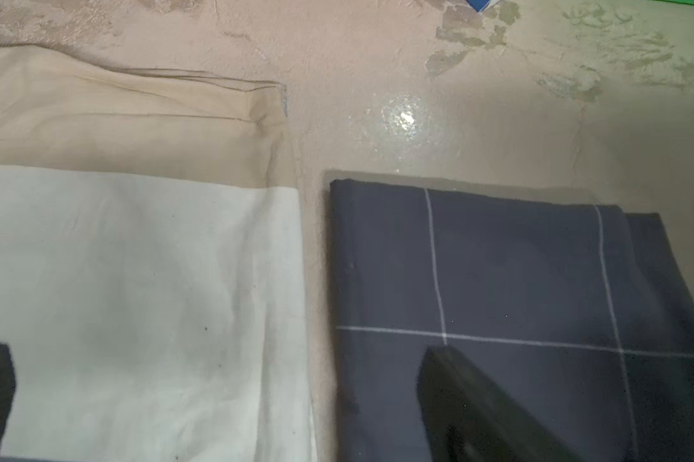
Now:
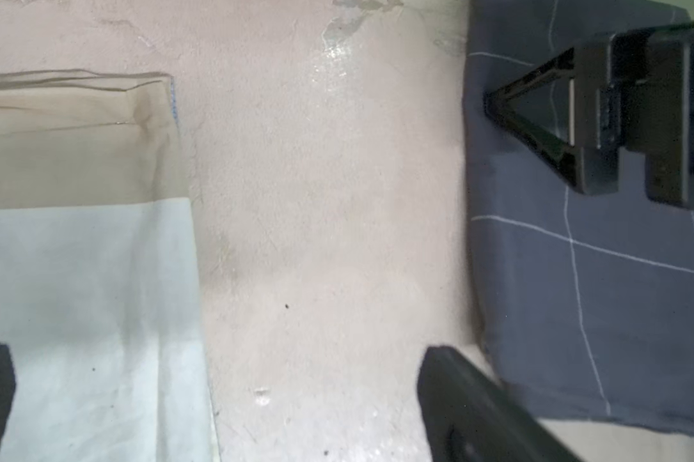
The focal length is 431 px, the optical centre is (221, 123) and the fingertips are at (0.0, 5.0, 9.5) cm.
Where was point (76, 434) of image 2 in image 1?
[186, 385]
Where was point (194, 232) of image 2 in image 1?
[301, 221]
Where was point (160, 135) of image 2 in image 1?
[274, 132]
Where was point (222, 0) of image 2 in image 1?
[331, 26]
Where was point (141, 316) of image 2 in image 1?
[251, 287]
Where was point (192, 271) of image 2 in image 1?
[298, 254]
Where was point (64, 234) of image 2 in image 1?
[188, 204]
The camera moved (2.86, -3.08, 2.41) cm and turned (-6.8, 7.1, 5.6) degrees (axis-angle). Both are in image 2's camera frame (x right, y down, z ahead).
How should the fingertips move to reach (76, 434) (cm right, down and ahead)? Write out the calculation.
In image 1: (186, 385)
Lens distortion: small
With the camera's turn undone = (186, 385) rotated by (6.8, -7.1, -5.6) degrees = (158, 327)
Disparity in y = 327 - 434 = -107 px
Pixels from centre = 327 - 123 = 204 px
Depth = (focal length × move down - pixels from centre × move ahead) / disparity = (431 × (-3.08) - 204 × 2.41) / (-107) = (-1327.48 - 491.64) / (-107) = -1819.12 / (-107) = 17.0 cm
Right of the camera ≈ -5.7 cm
Down from the camera ≈ 11.5 cm
Offset = (right, down, depth) - fingertips = (-5.7, 11.5, 17.0) - (0.0, 5.0, 9.5) = (-5.7, 6.5, 7.5) cm
Would closing now pinch that exact spot? no
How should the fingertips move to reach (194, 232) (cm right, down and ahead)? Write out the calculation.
In image 1: (301, 221)
Lens distortion: small
With the camera's turn undone = (301, 221) rotated by (6.8, -7.1, -5.6) degrees = (252, 162)
Disparity in y = 162 - 232 = -70 px
Pixels from centre = 162 - 123 = 39 px
Depth = (focal length × move down - pixels from centre × move ahead) / disparity = (431 × (-3.08) - 39 × 2.41) / (-70) = (-1327.48 - 93.99) / (-70) = -1421.47 / (-70) = 20.3 cm
Right of the camera ≈ -1.2 cm
Down from the camera ≈ 4.8 cm
Offset = (right, down, depth) - fingertips = (-1.2, 4.8, 20.3) - (0.0, 5.0, 9.5) = (-1.2, -0.2, 10.8) cm
Would closing now pinch that exact spot? no
